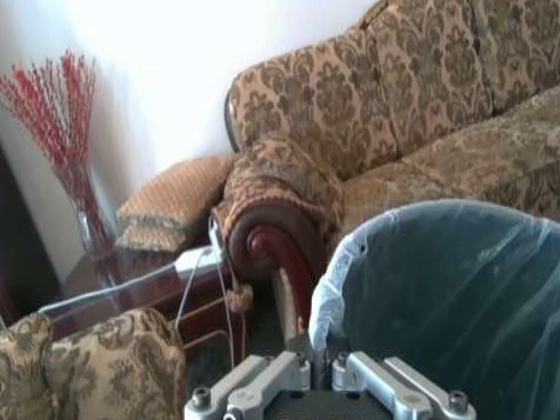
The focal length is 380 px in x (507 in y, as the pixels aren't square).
Which is more close to camera, the point at (207, 177) or the point at (228, 80)? Answer in JSON.
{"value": "point at (207, 177)"}
How much distance separates the camera from the point at (393, 39)? (in m) Answer in JSON.
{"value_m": 1.87}
How far does the camera sit from the point at (288, 111)? (in m) Answer in JSON.
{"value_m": 1.83}
What is the distance between the camera and the point at (27, 4)? (in m) Answer in JSON.
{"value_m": 1.91}
Could you estimate how far the point at (84, 144) is from the camera? (in m) Answer in JSON.
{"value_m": 1.94}
Let me check the distance from the point at (393, 39) to the point at (84, 144). (in m) Answer in JSON.
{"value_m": 1.58}
distance from camera to the point at (393, 165)? (in m) Answer in JSON.
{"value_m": 1.83}
